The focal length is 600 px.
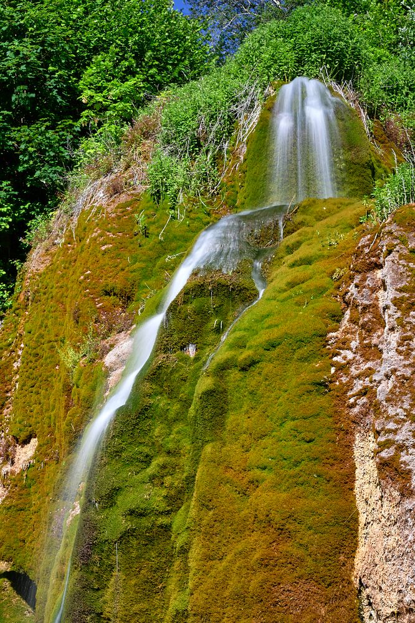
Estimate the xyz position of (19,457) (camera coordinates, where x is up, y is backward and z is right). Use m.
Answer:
(-2.21, -9.01, -2.85)

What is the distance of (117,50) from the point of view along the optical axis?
1380 cm

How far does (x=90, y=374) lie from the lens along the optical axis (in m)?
7.77

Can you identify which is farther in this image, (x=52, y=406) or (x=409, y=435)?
(x=52, y=406)

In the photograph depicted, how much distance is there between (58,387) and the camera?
864cm

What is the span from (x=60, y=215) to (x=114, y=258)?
118 inches

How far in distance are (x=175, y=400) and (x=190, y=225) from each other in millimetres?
4204

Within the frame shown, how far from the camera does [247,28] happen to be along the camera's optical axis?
2073cm

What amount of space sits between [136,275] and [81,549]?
14.7ft

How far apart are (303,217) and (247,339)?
2304 mm

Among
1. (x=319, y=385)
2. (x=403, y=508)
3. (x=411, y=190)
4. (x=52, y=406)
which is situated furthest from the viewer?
(x=52, y=406)

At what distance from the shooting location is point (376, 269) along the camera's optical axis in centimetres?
463

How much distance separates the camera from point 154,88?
46.9 ft

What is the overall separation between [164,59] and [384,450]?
1328 centimetres

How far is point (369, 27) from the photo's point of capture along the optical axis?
48.4 feet

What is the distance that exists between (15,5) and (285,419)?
12535mm

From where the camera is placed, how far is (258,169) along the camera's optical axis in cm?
946

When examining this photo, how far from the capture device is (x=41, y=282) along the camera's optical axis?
1080 cm

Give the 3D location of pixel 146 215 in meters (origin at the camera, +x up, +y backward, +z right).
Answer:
(1.53, -9.48, -0.97)

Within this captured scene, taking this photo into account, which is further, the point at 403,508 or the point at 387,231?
the point at 387,231

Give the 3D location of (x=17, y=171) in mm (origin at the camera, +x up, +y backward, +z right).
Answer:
(3071, -13016, -4160)

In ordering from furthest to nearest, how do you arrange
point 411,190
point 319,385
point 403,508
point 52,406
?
point 52,406, point 411,190, point 319,385, point 403,508

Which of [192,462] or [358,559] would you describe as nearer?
[358,559]
